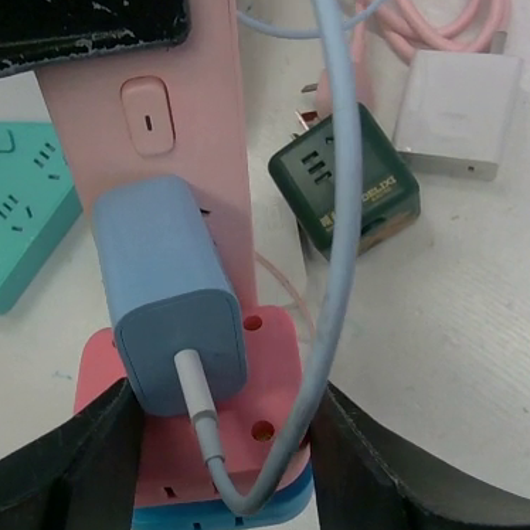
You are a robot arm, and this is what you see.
<question>Does nudging the light blue plug block seen at (170, 298) on its right side, as the camera sees it, move it farther or closer, relative to the white connector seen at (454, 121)?</question>
<answer>farther</answer>
<question>A guess about which side of the white connector the light blue plug block seen at (170, 298) is on turned out correct. Which side was guessed, right or left?</question>
<answer>left</answer>
<question>Of the statements the white connector is nearer or the light blue plug block seen at (170, 298) is nearer, regarding closeness to the lens, which one holds?</question>
<answer>the light blue plug block is nearer</answer>
<question>Suppose the light blue plug block seen at (170, 298) and the white connector were aligned directly in front of the lens, one behind the other. Which would be hidden, the white connector or the light blue plug block seen at (170, 298)?</question>
<answer>the white connector</answer>
